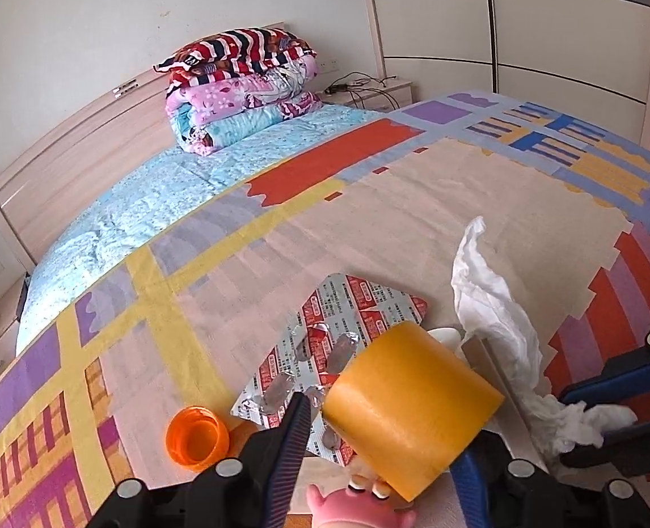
Query: Depth estimate for the spot at pixel (106,363), please. Roughly is fine. Tell me briefly.
Result: Maybe 195mm.
Query: The spot at pixel (561,455) — depth? Roughly is fine. Answer in a sentence.
Result: The spot at pixel (561,455) sits about 88mm away.
Query: Which one is closer to the lens, the spot at pixel (276,46) or the spot at pixel (337,189), in this image? Answer in a sentence.
Result: The spot at pixel (337,189) is closer to the camera.
Query: Which lies at the greater depth: the spot at pixel (352,510) or the spot at pixel (281,99)? Tell me briefly.
Result: The spot at pixel (281,99), I'd say.
Query: Distance of the spot at pixel (283,185) relative to the spot at pixel (276,46)? Roughly is fine. Tell me briefly.
Result: About 1402mm, straight-line.
Query: Checking: how far is the spot at pixel (283,185) from my camera right now? Roughly is fine. Answer in a sentence.
Result: Its depth is about 300mm.
Query: Tell me the distance between the spot at pixel (281,99) and the spot at pixel (352,510). Roughly is fine. Tell me briefly.
Result: 1574mm or so.
